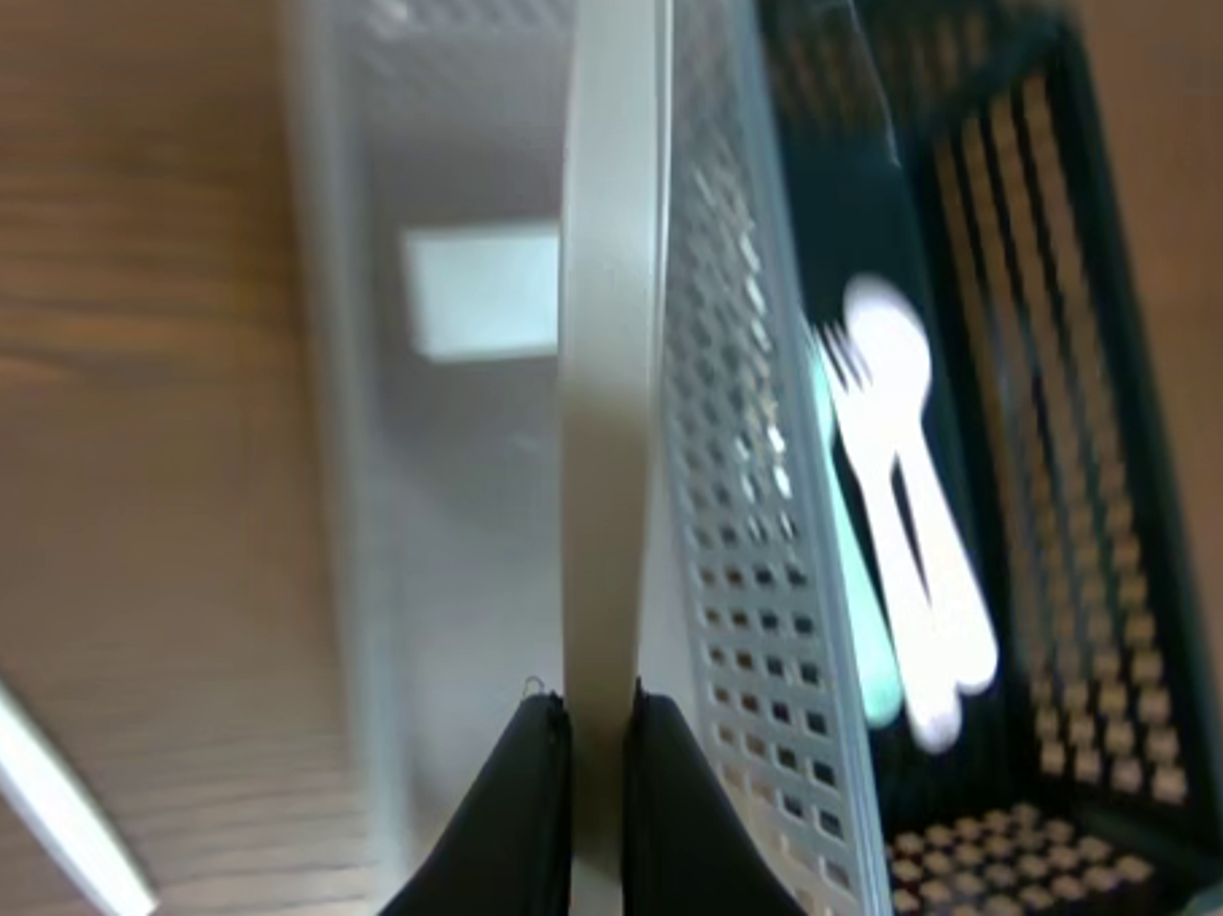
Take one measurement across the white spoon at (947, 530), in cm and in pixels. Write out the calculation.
True size ≈ 16.1 cm
Opposite edges: (869, 277), (993, 679)
Size in pixels = √((993 − 869)² + (679 − 277)²) = 421 px
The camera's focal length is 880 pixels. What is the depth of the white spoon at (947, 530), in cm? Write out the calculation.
Depth = focal length × true size / size in pixels = 880 × 16.1 / 421 = 33.7 cm
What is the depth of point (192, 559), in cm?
27.6
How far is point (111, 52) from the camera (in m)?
0.290
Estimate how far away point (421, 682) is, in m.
0.288
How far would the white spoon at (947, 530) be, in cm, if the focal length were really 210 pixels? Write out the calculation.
Depth = focal length × true size / size in pixels = 210 × 16.1 / 421 = 8.0 cm
